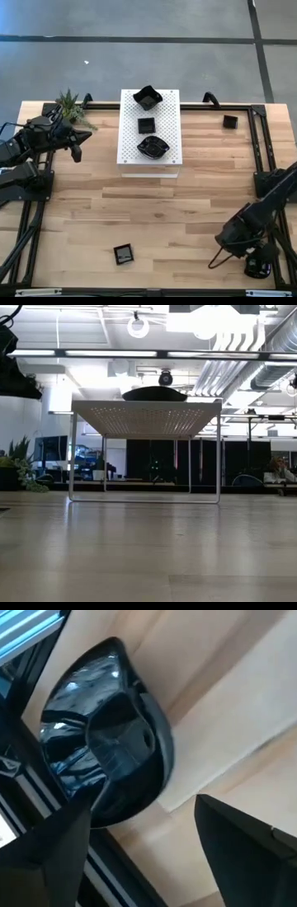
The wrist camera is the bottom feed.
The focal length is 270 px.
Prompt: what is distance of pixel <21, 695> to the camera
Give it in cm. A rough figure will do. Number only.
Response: 19

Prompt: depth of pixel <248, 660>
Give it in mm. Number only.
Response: 123

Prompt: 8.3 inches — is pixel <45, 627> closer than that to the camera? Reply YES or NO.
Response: YES

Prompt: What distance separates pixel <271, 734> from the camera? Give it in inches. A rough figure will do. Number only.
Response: 5

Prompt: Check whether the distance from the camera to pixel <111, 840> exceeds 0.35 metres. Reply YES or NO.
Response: NO

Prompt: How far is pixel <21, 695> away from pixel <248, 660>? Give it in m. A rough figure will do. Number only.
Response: 0.16

